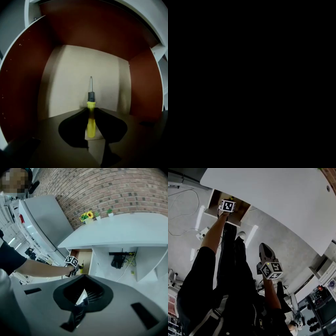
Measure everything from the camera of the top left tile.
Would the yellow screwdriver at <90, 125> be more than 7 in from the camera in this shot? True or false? False
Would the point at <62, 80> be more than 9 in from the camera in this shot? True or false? False
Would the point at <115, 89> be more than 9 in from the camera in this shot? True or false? False
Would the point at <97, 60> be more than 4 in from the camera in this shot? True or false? True
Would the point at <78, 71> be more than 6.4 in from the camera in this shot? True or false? False
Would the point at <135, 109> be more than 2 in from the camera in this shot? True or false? True
